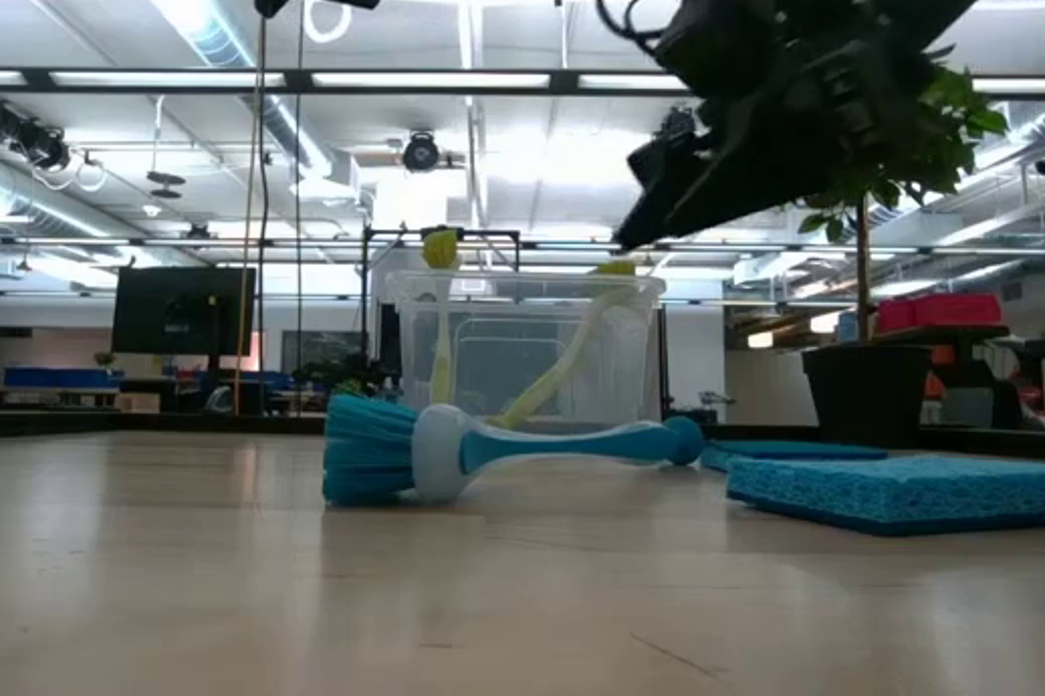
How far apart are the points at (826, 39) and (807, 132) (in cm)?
9.7
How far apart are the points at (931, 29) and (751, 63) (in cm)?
14.5
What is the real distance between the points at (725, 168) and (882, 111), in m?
0.07
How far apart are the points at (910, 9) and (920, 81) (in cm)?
4.3
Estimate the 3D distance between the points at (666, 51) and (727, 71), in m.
0.04
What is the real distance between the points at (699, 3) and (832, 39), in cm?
8.7
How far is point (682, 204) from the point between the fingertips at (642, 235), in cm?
3.1
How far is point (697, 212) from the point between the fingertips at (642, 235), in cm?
3.3
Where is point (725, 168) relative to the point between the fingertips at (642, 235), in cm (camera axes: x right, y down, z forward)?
3.5, -2.9, -2.7
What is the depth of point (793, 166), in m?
0.33
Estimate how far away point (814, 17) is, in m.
0.42
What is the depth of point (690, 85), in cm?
39.0
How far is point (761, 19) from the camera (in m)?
0.33
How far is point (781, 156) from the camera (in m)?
0.33
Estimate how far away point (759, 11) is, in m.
0.33
